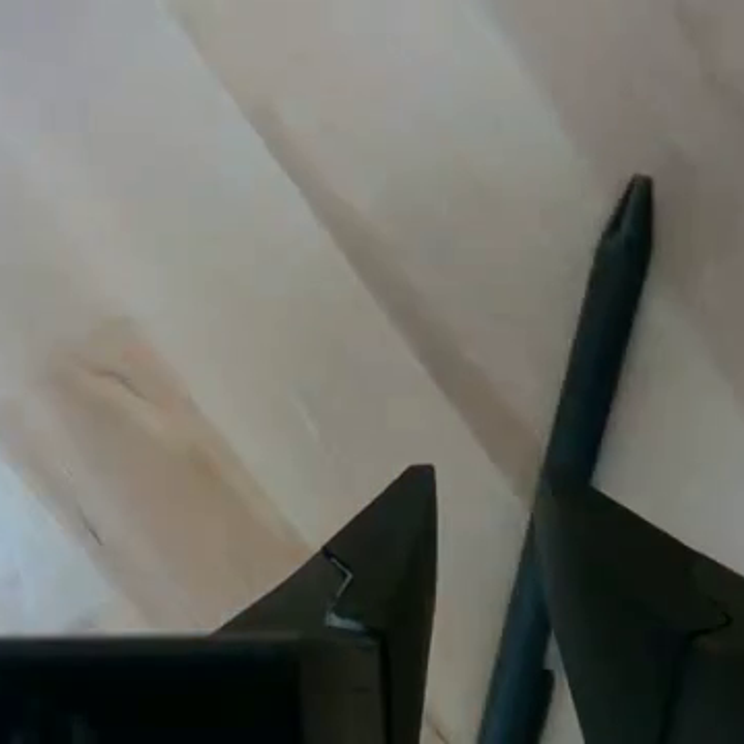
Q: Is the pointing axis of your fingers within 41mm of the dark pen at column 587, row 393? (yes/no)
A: Yes
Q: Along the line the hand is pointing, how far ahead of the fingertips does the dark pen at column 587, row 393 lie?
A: 1.0in or so.
